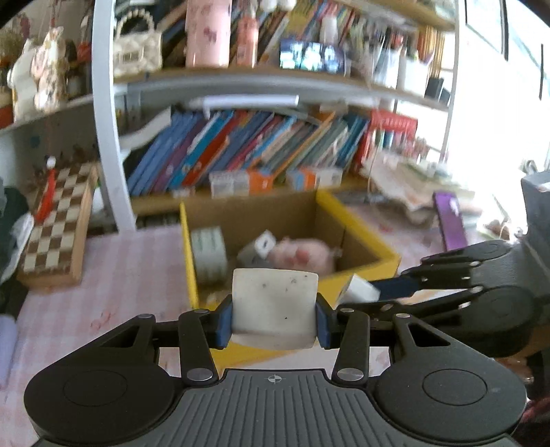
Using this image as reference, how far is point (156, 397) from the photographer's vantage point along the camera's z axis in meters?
0.048

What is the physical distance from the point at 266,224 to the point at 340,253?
132mm

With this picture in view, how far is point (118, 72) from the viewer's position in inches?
13.39

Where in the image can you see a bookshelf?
[261,155]

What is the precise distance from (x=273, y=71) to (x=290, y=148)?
0.687 feet

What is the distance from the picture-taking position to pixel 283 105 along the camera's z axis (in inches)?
18.44

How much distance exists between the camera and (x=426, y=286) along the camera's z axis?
0.195m

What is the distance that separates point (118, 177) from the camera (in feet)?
1.422

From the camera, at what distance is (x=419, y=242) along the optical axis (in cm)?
52.0

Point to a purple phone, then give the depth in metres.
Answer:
(452, 220), 0.485 metres

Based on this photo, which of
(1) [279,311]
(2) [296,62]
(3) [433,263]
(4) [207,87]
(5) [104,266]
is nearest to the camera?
(1) [279,311]

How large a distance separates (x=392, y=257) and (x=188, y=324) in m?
0.261

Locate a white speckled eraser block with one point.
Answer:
[274, 306]

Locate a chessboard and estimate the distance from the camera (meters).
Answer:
(55, 227), 0.349 meters

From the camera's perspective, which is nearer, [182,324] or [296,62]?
[182,324]

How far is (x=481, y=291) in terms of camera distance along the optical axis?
128 mm

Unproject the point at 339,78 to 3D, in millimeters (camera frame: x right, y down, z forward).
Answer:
(144, -359, 488)

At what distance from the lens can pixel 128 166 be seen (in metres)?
0.518

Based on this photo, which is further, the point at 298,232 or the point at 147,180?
the point at 147,180

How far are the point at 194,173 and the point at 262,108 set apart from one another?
221 mm

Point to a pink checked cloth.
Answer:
(113, 282)

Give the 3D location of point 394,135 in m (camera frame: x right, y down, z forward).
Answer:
(0.385, -0.331, 0.729)

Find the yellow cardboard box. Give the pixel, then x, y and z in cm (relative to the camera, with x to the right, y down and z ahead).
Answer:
[362, 227], at (11.7, -1.4, 33.5)
